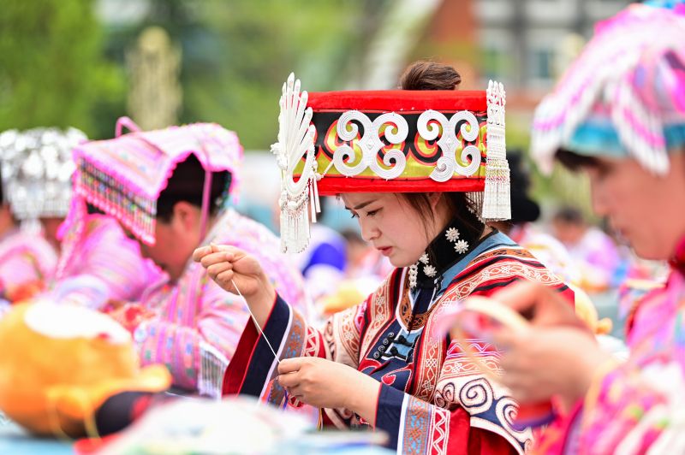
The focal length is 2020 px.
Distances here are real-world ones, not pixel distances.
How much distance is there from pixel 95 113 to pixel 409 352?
3857 cm

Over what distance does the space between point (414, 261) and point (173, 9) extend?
41.4 metres

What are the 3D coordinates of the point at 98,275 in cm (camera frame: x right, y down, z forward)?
(-94, 19, 775)

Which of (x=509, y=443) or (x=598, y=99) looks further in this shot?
(x=509, y=443)

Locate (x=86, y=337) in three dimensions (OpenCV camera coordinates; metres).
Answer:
(-0.37, 0.16, 2.95)

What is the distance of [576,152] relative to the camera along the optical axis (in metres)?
2.83

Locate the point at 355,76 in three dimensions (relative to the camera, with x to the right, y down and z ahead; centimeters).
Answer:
(35, -397, 5300)

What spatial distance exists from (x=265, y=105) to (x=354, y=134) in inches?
1703

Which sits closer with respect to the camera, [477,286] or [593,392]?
[593,392]

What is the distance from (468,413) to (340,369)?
29 centimetres

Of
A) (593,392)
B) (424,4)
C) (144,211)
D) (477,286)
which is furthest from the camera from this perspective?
(424,4)

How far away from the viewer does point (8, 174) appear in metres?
9.83

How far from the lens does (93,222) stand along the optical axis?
8.00 metres

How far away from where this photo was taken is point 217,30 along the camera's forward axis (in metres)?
48.3

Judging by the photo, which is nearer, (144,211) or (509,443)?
(509,443)

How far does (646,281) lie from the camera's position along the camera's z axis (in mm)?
6781

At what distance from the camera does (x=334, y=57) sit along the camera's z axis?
53000 millimetres

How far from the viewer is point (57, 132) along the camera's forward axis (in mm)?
10031

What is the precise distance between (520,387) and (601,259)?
16.7 metres

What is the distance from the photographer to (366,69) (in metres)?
53.0

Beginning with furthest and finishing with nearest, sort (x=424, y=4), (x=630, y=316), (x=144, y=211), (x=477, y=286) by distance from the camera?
(x=424, y=4), (x=144, y=211), (x=477, y=286), (x=630, y=316)

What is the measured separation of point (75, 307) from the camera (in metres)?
3.13

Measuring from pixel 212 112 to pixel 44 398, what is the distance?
43649 millimetres
